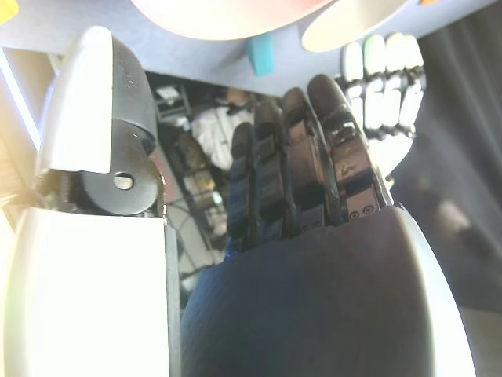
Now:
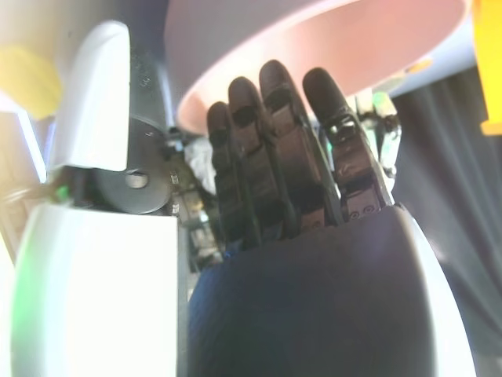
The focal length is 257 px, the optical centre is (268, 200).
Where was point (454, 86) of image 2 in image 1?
[475, 26]
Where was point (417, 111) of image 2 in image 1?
[435, 58]
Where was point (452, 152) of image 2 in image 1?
[475, 102]
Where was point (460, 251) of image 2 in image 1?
[483, 210]
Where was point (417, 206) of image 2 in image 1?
[436, 164]
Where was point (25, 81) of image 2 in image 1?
out of view
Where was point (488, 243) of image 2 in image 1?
out of view
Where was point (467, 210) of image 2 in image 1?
[491, 165]
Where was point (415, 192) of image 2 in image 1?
[434, 149]
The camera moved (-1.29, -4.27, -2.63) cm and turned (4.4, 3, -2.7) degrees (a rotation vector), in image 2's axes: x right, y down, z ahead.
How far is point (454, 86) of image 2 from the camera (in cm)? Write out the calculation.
In image 1: (475, 26)
Lens distortion: too large to triangulate
Estimated depth ≈ 74.0 cm
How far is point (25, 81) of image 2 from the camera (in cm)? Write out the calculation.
In image 1: out of view, so can't triangulate
Estimated depth ≈ 14.7 cm
